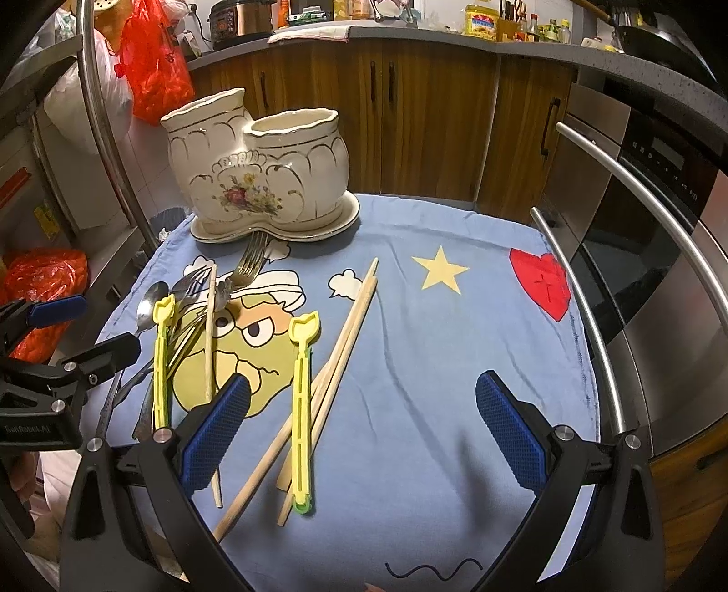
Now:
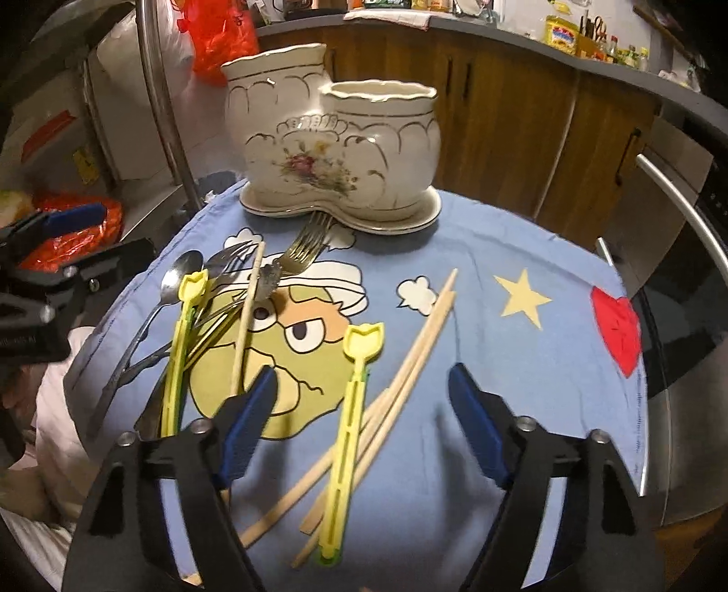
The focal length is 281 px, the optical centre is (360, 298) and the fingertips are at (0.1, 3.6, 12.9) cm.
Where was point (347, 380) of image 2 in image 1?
[295, 359]
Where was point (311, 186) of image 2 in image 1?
[247, 211]
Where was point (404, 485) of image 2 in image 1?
[355, 436]
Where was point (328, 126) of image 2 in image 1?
[252, 160]
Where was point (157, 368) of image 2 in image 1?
[144, 382]
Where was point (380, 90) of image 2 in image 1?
[291, 122]
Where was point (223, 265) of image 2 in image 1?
[185, 289]
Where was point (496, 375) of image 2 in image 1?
[421, 337]
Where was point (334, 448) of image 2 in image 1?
[292, 413]
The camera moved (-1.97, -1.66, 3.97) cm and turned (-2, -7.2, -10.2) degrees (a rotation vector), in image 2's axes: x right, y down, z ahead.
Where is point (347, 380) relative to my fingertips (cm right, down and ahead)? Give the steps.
Same point in image 1: (295, 359)
Lens distortion: small
Without the rotation = (295, 359) rotated by (2, 7.2, 10.2) degrees = (323, 339)
Parallax in y = 339 - 380 = -41 px
Pixels from centre = 339 - 298 = 41 px
Depth = (focal length · move down - pixels from centre · move ahead) / parallax = (281 · (-1.66) - 41 · 3.97) / (-41) = (-466.46 - 162.77) / (-41) = -629.23 / (-41) = 15.3 cm
Right of the camera = (x - centre x) · depth / focal length = (347 - 360) · 15.3 / 281 = -0.7 cm
Down from the camera = (y - centre y) · depth / focal length = (380 - 298) · 15.3 / 281 = 4.5 cm
Offset = (right, down, depth) - fingertips = (-0.7, 4.5, 15.3) - (0.1, 3.6, 12.9) = (-0.8, 0.9, 2.4) cm
Between the fingers? no
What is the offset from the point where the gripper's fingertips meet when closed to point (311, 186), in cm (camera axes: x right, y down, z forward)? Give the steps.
Same point in image 1: (247, 211)
Lens distortion: small
Without the rotation = (247, 211) rotated by (2, 7.2, 10.2) degrees = (302, 188)
Parallax in x = 302 - 311 = -9 px, too small to triangulate
Depth by eye ≈ 21.0 cm
Right of the camera ≈ -3.9 cm
Down from the camera ≈ -9.0 cm
Offset = (right, down, depth) - fingertips = (-3.9, -9.0, 21.0) - (0.1, 3.6, 12.9) = (-4.0, -12.6, 8.1) cm
Between the fingers? no
